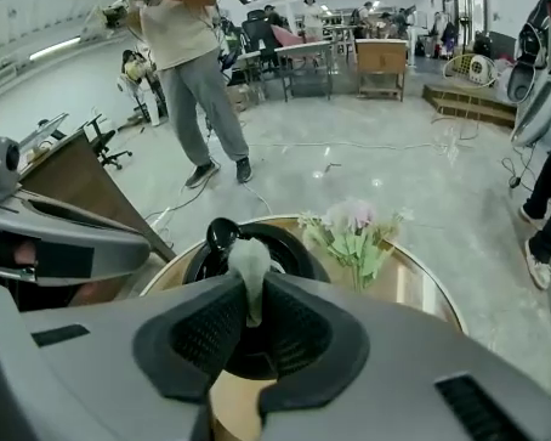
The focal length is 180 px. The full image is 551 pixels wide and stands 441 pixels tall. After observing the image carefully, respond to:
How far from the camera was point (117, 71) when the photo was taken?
2.734 m

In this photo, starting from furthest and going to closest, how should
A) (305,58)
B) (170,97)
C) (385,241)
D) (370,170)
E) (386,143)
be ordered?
1. (305,58)
2. (386,143)
3. (370,170)
4. (170,97)
5. (385,241)

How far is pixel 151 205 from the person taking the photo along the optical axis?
1.192 metres

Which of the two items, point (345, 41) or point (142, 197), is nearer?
point (142, 197)

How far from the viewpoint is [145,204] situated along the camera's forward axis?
121.2 cm

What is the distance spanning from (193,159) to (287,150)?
714 mm

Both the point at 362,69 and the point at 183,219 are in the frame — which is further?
the point at 362,69

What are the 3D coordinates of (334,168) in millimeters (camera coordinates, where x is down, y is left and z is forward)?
(-326, -384, 1134)

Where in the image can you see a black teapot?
(266, 238)

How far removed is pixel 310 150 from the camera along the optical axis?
1.315m

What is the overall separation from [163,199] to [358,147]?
150.2cm

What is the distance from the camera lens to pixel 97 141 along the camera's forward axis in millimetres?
1563

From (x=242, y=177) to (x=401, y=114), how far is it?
1.711 metres

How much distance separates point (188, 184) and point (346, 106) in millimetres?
1849

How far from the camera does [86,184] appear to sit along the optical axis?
38.9 cm

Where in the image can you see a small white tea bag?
(248, 263)

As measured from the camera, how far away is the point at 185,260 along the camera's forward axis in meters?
0.372

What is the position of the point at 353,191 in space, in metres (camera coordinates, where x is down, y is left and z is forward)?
(-0.151, -0.437, 0.986)

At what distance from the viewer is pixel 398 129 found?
1.319 metres
